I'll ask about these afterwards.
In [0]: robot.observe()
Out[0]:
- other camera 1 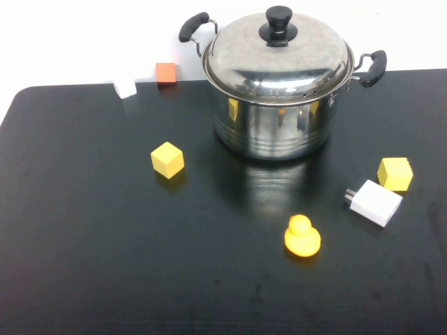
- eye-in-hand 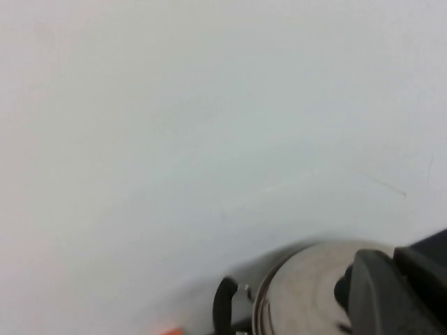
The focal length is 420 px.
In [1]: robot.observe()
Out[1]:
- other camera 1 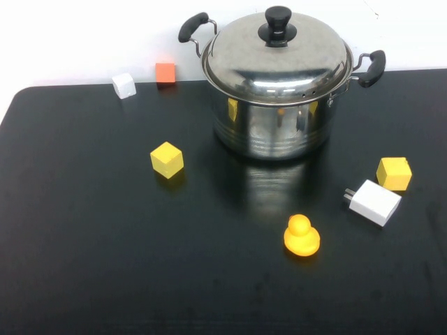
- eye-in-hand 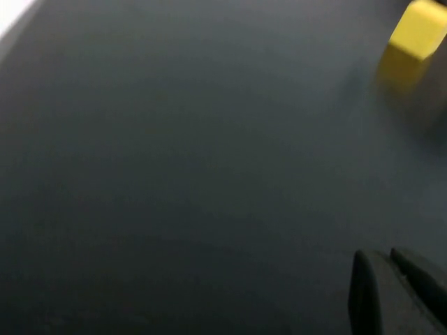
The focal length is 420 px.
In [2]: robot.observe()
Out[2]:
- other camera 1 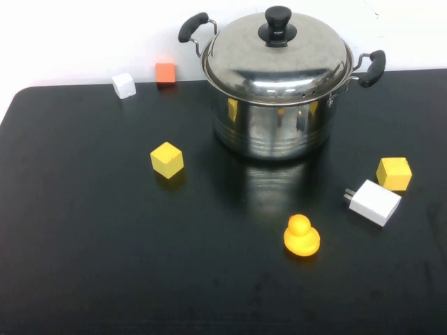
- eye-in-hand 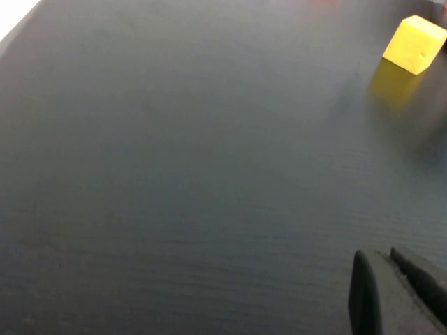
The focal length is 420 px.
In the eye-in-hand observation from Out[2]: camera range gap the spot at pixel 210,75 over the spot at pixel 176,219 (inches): 4.2
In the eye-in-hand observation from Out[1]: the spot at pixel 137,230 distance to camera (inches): 8.5
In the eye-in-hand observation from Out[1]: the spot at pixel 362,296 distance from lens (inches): 4.0
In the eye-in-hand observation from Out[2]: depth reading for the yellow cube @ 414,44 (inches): 14.7
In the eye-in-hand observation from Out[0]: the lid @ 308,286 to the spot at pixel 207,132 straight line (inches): 8.0
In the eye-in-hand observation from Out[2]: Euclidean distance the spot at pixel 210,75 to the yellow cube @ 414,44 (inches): 7.3
